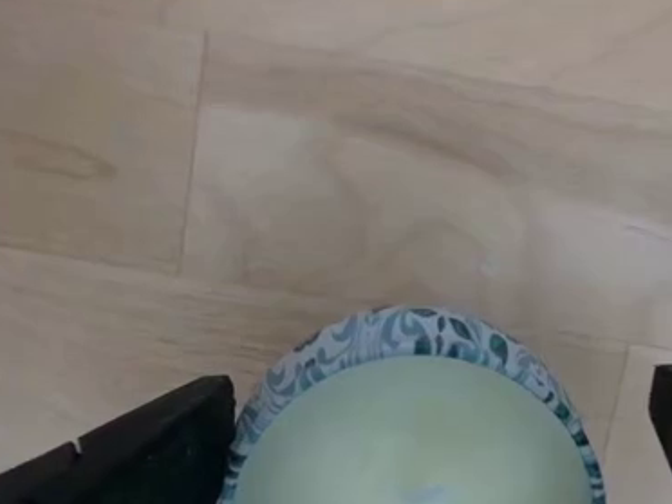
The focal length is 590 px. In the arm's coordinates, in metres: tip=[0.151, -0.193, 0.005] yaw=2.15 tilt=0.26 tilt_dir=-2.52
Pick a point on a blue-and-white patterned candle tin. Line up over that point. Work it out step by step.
Blue-and-white patterned candle tin: at (410, 479)
Where the gripper would land: (445, 390)
Error right in the picture ≈ -0.006 m
Error up in the picture ≈ -0.013 m
Picture right, in the arm's axes = (cos(yaw), sin(yaw)) = (cos(2.15), sin(2.15)) = (-0.547, 0.837)
Picture up, in the arm's axes = (-sin(yaw), cos(yaw)) = (-0.837, -0.547)
Move = error right × picture right + error up × picture up = -0.006 × (-0.547, 0.837) + (-0.013) × (-0.837, -0.547) = (0.014, 0.002) m
Goal = tip + move = (0.151, -0.193) + (0.014, 0.002) = (0.165, -0.191) m
Length of the move = √(0.014² + 0.002²) = 0.014 m
Lined up to begin with (within 0.02 m)? 0.014 < 0.02, so yes
